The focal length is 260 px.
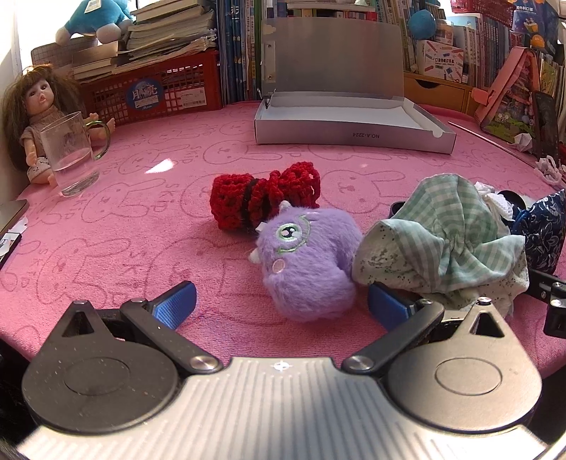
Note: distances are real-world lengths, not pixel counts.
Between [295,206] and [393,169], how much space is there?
16.7cm

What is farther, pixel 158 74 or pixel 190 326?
pixel 158 74

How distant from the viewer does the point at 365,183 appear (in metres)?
0.26

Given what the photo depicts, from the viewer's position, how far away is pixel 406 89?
522 mm

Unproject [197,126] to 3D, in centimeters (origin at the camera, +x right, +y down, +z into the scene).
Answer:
(-15.4, -17.5, 44.2)

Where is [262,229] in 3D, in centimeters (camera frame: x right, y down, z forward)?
(-1.3, 0.4, 16.9)

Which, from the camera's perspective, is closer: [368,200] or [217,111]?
[368,200]

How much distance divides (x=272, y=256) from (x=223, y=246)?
0.203 ft

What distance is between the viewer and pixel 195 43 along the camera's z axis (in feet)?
1.26

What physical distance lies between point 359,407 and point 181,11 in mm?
639

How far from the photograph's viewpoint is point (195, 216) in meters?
0.23

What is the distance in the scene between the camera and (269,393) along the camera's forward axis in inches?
1.93

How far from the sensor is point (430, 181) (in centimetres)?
14.9

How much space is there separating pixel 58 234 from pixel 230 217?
0.21 meters

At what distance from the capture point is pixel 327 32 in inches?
18.10

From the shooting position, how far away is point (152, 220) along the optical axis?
0.22 meters

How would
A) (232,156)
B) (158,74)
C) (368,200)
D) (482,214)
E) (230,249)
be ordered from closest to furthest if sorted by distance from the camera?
(482,214), (230,249), (368,200), (232,156), (158,74)

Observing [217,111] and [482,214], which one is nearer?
[482,214]

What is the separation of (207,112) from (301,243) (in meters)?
0.49

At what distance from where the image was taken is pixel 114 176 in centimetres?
30.7

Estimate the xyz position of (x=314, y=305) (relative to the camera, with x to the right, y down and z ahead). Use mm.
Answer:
(16, 42, 129)

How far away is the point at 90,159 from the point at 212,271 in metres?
0.28

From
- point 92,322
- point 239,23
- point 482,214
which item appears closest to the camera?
point 92,322
